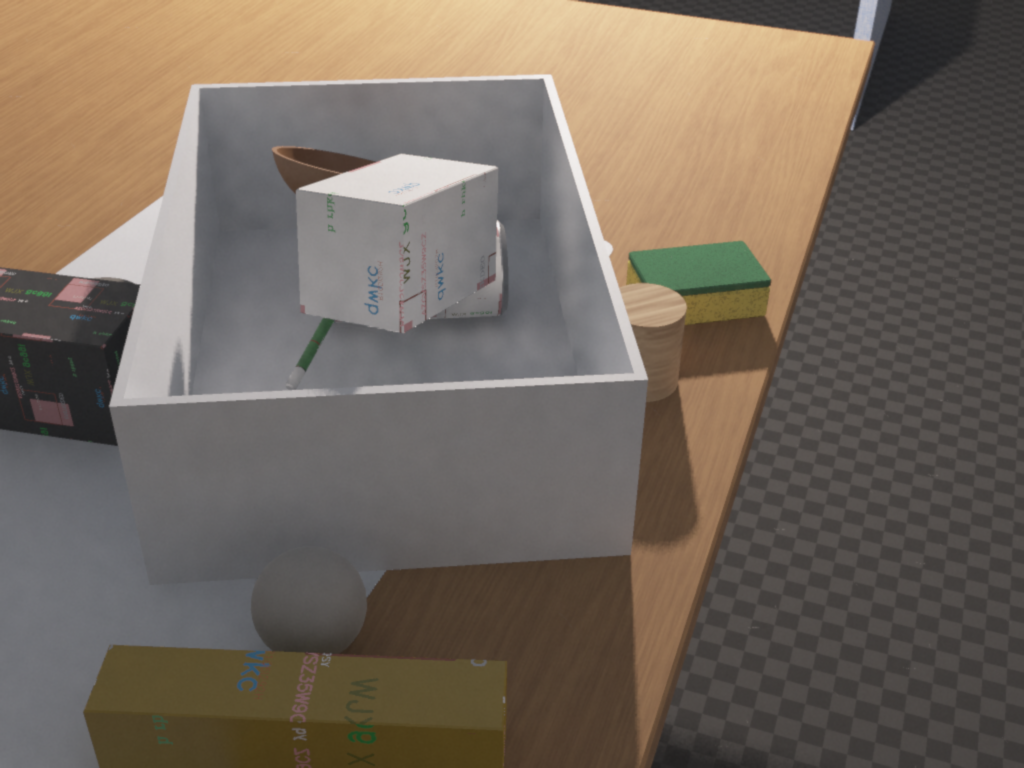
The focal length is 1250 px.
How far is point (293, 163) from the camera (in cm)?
79.8
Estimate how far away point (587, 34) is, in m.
1.311
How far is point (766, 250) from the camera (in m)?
0.957
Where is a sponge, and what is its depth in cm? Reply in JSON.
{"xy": [706, 279], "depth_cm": 86.3}
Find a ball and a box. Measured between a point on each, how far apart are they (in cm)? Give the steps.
Ball: pixel (309, 602), depth ≈ 59.0 cm
Box: pixel (396, 240), depth ≈ 68.1 cm
Gap across the image ≈ 18.4 cm
Depth gap = 68.1 − 59.0 = 9.1 cm
Total distance = √(gap across the image² + depth gap²) = √(18.4² + 9.1²) = 20.5 cm
